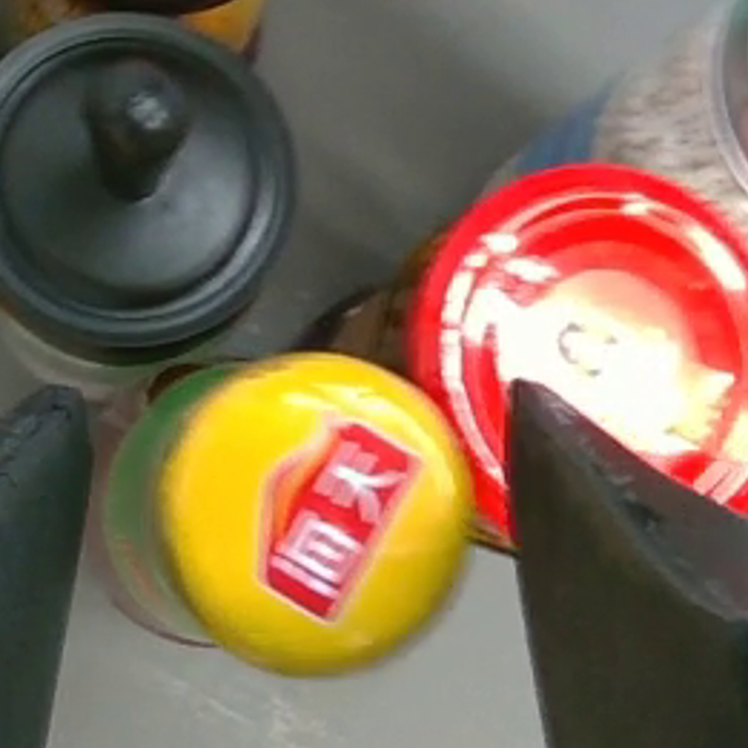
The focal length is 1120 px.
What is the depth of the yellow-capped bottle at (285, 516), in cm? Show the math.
Physical span ≈ 3.1 cm
Edges: (240, 654), (339, 357)
Span in pixels = sqrt((339 - 240)^2 + (654 - 357)^2) = 313 px
Distance from the camera = focal length * physical span / span in pixels = 1120 * 3.1 / 313 = 11.1 cm
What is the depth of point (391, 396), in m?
0.116
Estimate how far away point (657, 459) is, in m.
0.175
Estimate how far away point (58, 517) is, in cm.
13.0
